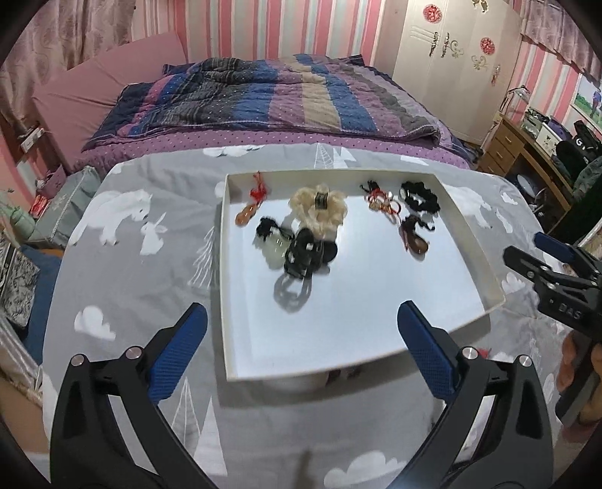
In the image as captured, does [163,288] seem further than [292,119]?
No

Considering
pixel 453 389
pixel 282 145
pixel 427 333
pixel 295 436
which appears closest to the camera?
pixel 453 389

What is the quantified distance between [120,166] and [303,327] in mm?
439

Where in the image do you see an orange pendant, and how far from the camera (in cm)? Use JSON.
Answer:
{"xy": [246, 216], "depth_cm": 28.0}

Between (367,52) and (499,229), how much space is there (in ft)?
9.01

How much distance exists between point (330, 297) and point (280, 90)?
50.95 inches

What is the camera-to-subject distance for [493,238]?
0.31 m

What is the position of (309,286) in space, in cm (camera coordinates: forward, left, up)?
(24.1, -0.9, -4.4)

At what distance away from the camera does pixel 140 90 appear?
37.56 inches

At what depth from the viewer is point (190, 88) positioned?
111.8cm

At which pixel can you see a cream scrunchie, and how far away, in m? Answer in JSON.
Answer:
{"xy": [320, 211], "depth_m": 0.280}

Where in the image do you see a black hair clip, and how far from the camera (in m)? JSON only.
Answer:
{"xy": [305, 256], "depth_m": 0.220}

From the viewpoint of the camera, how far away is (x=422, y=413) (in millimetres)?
166

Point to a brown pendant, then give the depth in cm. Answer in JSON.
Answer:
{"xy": [416, 241], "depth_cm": 27.8}

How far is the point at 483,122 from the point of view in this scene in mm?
1938

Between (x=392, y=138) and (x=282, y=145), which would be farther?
(x=392, y=138)

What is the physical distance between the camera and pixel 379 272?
25.8 centimetres

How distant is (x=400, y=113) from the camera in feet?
3.43

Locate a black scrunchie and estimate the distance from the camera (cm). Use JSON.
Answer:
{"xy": [420, 196], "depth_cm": 32.9}

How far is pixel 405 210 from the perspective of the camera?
0.32 meters

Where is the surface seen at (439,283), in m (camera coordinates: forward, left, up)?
(0.256, -0.175, -0.050)

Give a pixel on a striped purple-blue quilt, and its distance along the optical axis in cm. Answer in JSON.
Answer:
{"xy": [282, 98], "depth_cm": 104.0}

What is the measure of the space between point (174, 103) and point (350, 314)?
4.633 feet
